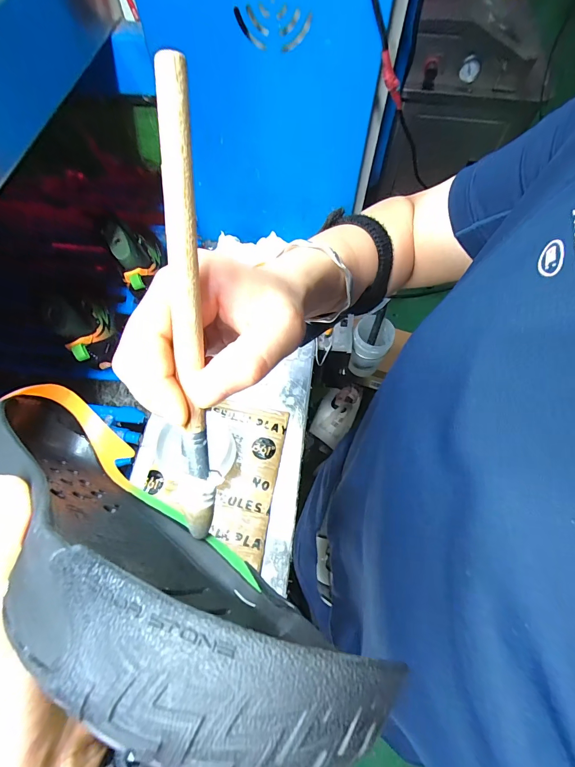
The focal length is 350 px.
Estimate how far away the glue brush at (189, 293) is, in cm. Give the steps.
Edge pixels: (171, 49), (198, 538)
True size across the view: about 19.7 cm
Size in the image = sqrt((198 - 171)^2 + (538 - 49)^2) = 490 px
Depth = focal length * true size / size in the image = 350 * 19.7 / 490 = 14.1 cm
